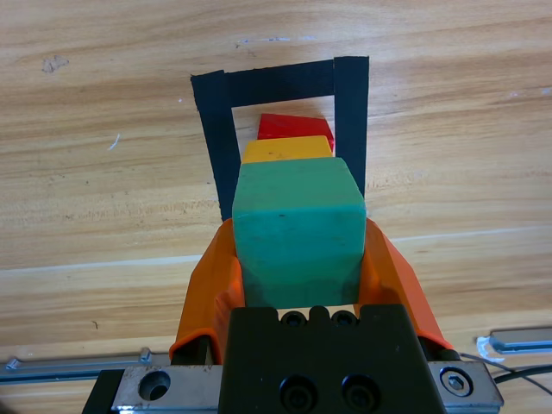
The span of the green cube located at (297, 234) from edge to edge is 0.041 metres.
Between the yellow cube located at (286, 149) and the green cube located at (297, 234), the more distant from the lens is the yellow cube.
Measured point to point, the green cube located at (297, 234) and the yellow cube located at (286, 149) are 0.061 metres apart.
